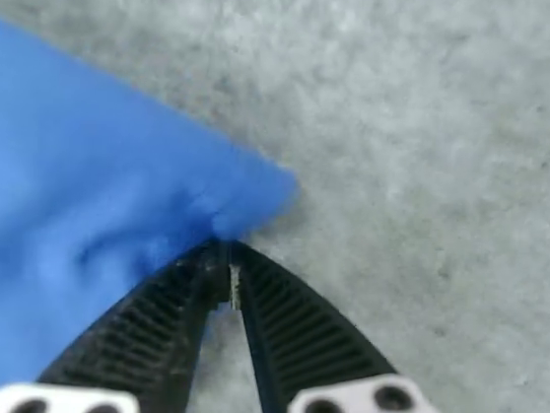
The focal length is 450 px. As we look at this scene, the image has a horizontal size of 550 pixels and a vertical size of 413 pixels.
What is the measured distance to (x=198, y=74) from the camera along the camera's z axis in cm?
11.4

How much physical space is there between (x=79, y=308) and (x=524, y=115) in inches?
5.35

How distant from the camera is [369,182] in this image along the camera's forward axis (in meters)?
0.129

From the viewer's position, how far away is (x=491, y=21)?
11.8 cm

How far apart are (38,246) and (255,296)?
0.061 meters

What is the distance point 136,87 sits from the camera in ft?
0.370

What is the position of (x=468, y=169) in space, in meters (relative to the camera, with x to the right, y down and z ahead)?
(0.055, -0.011, 0.131)

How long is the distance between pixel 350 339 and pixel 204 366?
0.214 ft

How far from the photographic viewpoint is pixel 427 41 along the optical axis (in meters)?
0.118

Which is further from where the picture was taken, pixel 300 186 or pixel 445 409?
pixel 445 409

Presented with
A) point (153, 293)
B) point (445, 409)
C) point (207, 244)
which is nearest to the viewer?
point (153, 293)

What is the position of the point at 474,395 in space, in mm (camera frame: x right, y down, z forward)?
(67, 64, 157)

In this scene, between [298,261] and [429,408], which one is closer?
[429,408]

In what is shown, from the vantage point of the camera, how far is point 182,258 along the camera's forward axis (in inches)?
4.70

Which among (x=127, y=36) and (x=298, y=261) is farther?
(x=298, y=261)

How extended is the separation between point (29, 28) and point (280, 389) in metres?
0.101

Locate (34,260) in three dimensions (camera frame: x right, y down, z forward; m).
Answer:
(-0.065, 0.015, 0.120)

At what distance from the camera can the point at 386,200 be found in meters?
0.131

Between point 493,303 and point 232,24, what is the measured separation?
0.379 ft

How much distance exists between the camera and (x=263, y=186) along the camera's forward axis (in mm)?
122

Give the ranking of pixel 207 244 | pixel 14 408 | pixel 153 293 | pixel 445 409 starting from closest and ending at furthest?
pixel 14 408 < pixel 153 293 < pixel 207 244 < pixel 445 409

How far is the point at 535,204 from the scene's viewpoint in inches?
5.38

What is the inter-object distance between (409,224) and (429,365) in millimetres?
51
